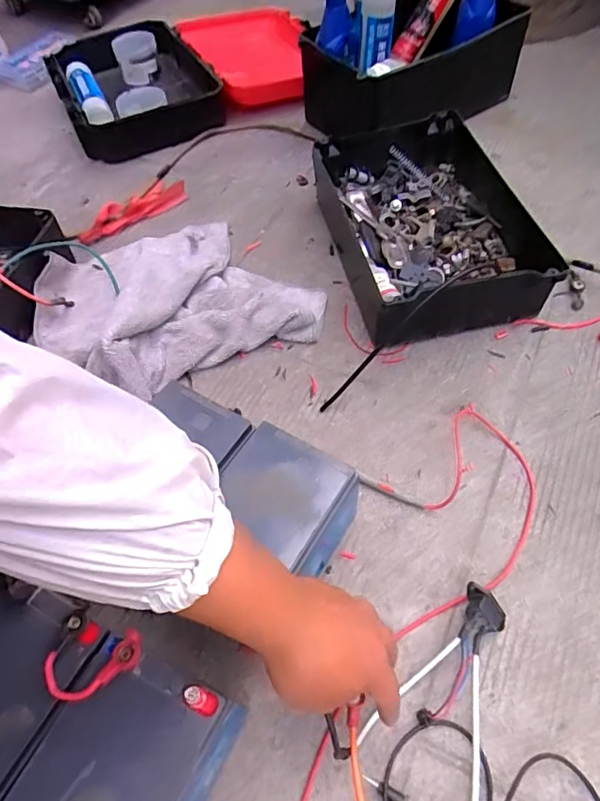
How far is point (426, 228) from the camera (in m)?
0.657
